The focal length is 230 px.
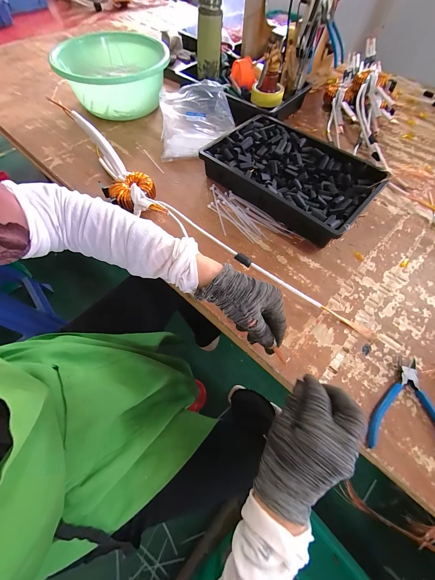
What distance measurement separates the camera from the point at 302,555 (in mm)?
209

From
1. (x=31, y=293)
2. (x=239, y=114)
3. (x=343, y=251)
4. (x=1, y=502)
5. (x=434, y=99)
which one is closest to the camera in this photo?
(x=1, y=502)

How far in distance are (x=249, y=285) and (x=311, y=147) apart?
0.485m

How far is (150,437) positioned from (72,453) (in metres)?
0.126

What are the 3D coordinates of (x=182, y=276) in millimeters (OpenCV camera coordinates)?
(-42, -15, 271)

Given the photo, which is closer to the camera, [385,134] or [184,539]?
[385,134]

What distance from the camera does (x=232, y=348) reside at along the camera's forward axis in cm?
107.7

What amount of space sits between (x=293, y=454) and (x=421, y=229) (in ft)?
1.828

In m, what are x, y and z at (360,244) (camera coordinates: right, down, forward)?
(0.303, -0.098, 0.484)

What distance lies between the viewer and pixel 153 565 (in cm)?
75.6

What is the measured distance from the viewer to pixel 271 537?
20.2 centimetres

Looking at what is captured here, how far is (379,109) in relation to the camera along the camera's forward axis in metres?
0.676

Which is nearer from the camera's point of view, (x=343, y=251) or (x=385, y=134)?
(x=343, y=251)

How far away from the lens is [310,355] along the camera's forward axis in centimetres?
37.1

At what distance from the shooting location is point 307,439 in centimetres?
21.6

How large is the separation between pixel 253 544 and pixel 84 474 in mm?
263

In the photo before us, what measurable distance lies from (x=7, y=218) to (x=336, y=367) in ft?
1.505

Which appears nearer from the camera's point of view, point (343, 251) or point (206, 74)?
point (343, 251)

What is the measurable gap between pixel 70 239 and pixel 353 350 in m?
0.443

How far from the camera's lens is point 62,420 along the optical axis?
1.016 feet

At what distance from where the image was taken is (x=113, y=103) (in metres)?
0.625

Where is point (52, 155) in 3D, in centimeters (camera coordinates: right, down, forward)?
(-42.8, -34.7, 59.0)

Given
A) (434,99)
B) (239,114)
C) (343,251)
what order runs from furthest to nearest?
(434,99)
(239,114)
(343,251)
